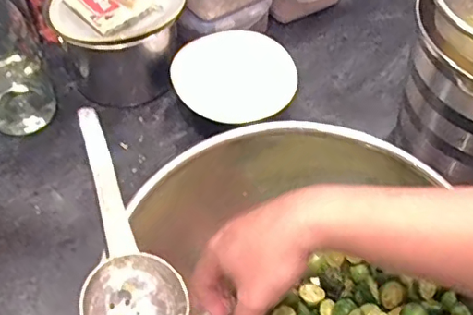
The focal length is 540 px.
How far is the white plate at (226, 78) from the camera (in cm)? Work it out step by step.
Edge pixels: (170, 77), (297, 77)
True span ≈ 15.3 cm
Span in the image = 297 − 170 = 127 px
Depth = focal length × true span ÷ span in the image = 540 × 15.3 ÷ 127 = 65.1 cm
